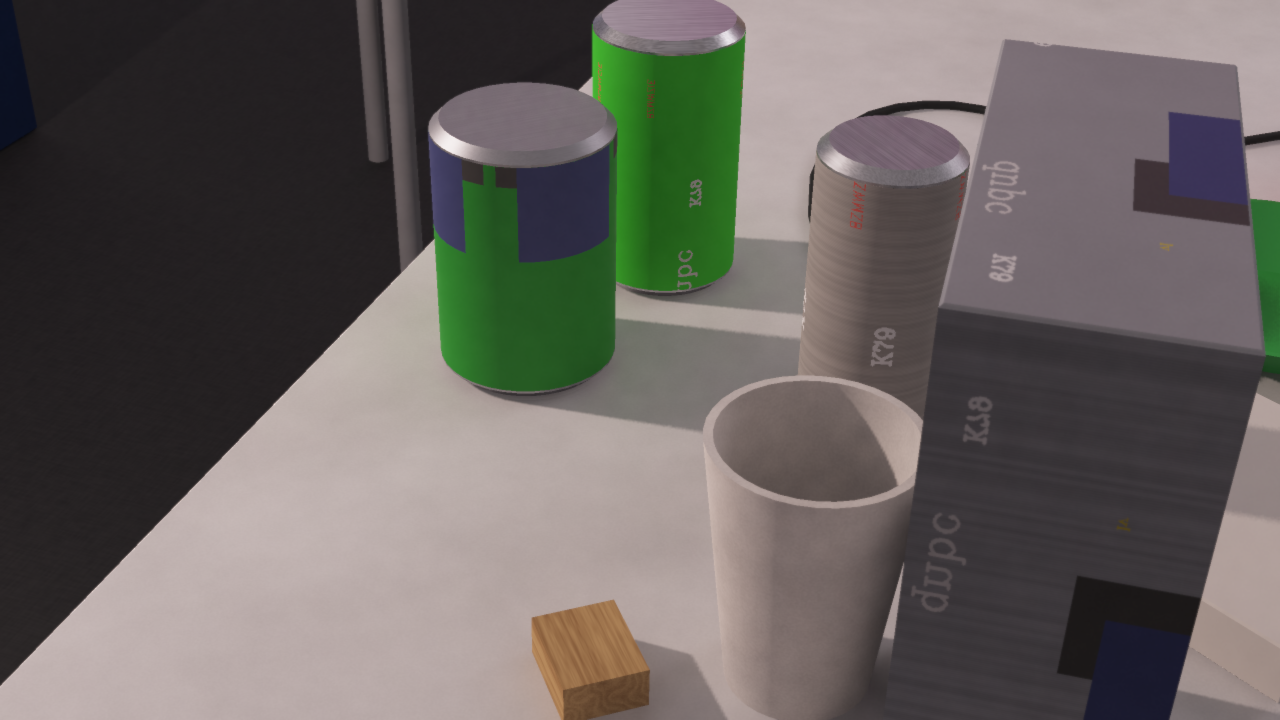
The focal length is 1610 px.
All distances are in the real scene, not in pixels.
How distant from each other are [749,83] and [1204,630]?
0.499 m

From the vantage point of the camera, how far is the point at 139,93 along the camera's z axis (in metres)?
2.460

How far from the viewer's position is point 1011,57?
0.418 m

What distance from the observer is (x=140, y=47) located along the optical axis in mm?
2618

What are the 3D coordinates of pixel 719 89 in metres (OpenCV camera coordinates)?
(0.034, -0.115, 0.684)

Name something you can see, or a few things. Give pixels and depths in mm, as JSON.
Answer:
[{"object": "block", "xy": [590, 661], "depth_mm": 508}]

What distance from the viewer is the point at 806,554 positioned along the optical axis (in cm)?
46.1

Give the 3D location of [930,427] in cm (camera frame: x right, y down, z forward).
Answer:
(5.8, 1.4, 32.4)

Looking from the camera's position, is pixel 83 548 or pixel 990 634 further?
pixel 83 548

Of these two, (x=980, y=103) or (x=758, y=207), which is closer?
(x=758, y=207)

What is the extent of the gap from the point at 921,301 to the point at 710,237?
173mm

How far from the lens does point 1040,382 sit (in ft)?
1.024

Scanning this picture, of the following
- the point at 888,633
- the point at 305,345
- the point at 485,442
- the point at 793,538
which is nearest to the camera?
the point at 793,538

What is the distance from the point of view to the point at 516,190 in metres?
0.607

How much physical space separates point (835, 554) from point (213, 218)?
1.784 metres

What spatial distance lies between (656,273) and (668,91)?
0.287ft

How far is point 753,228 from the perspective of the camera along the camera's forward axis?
791 millimetres

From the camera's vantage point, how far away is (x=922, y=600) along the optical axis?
34.7 centimetres
